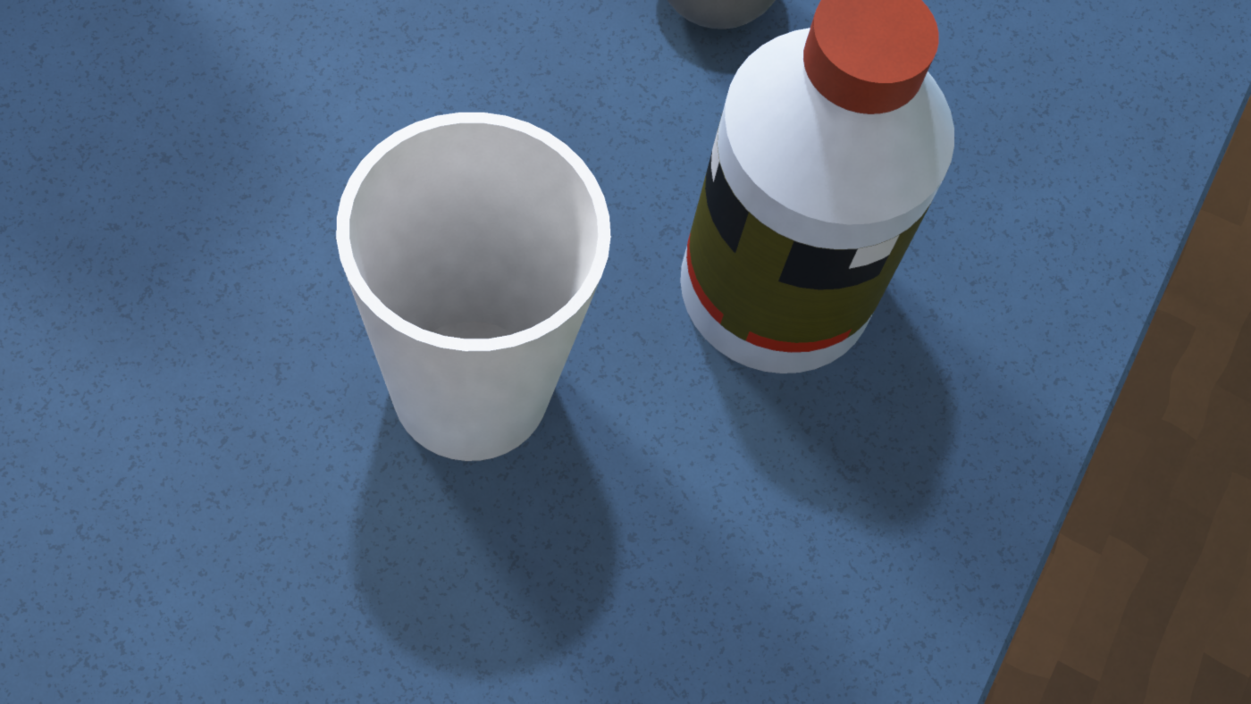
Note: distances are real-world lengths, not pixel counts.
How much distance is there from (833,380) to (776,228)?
8.6cm

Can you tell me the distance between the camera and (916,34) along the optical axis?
0.38 metres

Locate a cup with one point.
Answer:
(472, 271)

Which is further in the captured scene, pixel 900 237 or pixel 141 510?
pixel 141 510

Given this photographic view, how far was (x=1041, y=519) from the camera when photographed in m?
0.48

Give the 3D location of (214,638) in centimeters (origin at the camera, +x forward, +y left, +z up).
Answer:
(43.9, 11.1, -7.7)

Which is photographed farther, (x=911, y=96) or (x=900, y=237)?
(x=900, y=237)

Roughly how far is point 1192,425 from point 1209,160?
102.3cm

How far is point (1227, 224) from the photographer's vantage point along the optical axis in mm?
1594

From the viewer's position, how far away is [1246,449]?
1491 mm

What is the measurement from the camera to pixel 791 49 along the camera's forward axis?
15.96 inches

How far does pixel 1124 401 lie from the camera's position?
1500mm

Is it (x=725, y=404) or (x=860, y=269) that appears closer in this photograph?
(x=860, y=269)

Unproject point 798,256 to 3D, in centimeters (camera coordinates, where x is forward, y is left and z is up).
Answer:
(42.4, -4.5, 2.5)

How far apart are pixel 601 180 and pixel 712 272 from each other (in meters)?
0.07

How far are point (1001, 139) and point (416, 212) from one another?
209 millimetres

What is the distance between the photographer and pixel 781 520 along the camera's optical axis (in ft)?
1.54

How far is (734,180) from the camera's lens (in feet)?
1.37
